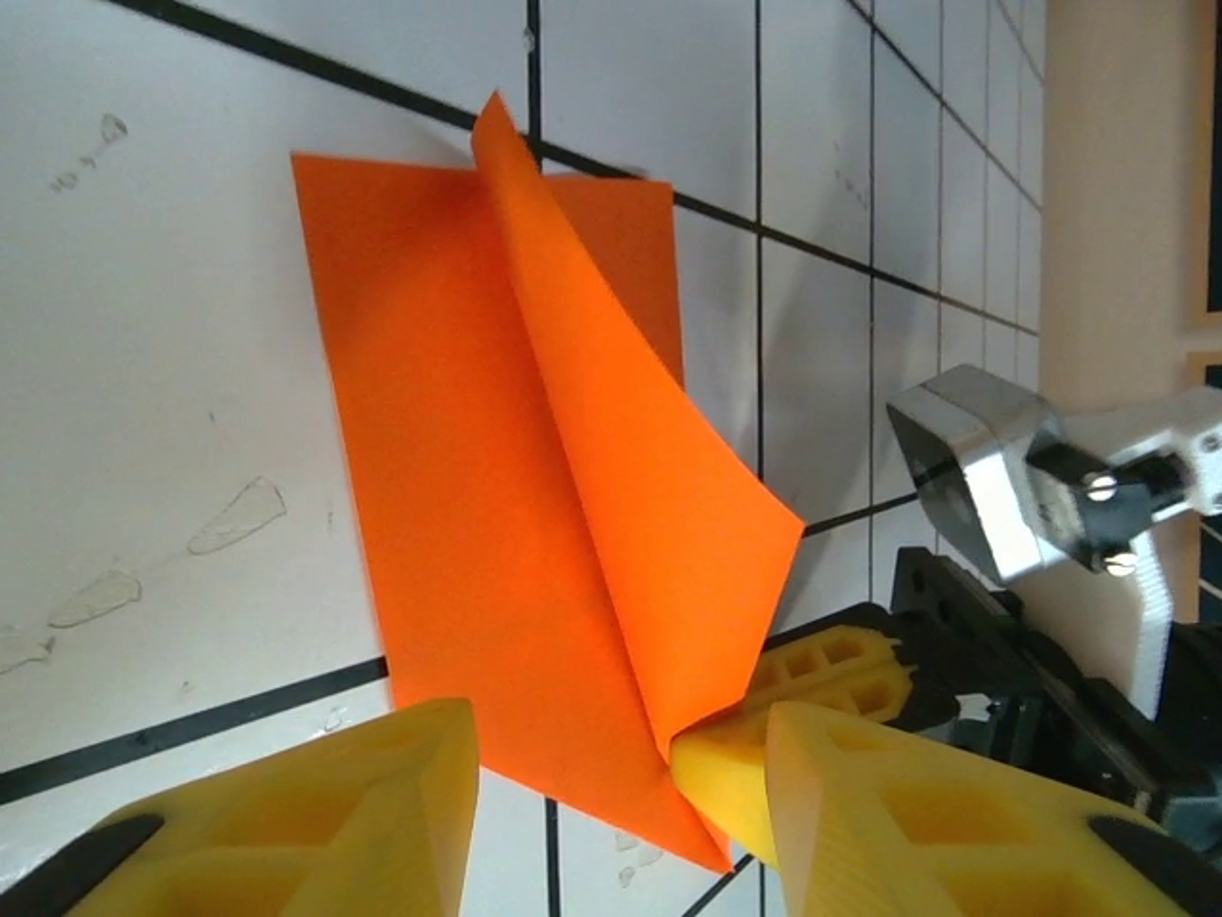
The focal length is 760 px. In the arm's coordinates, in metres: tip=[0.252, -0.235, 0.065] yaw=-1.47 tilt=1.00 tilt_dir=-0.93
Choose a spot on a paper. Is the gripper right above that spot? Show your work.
Paper: at (631, 478)
Where the gripper would land: (353, 662)
Gap right in the image ≈ 0.038 m
Gap up in the image ≈ 0.030 m
Image right, in the arm's axes = (cos(yaw), sin(yaw)) = (cos(-1.47), sin(-1.47)) = (0.101, -0.995)
Image up, in the arm's axes = (-sin(yaw), cos(yaw)) = (0.995, 0.101)
Move = gap right × image right + gap up × image up = 0.038 × (0.101, -0.995) + 0.030 × (0.995, 0.101) = (0.034, -0.035) m
Goal = tip + move = (0.252, -0.235) + (0.034, -0.035) = (0.286, -0.270) m
Length of the move = √(0.034² + (-0.035)²) = 0.049 m
Lined up (within 0.02 m)? 0.049 ≥ 0.02, so no
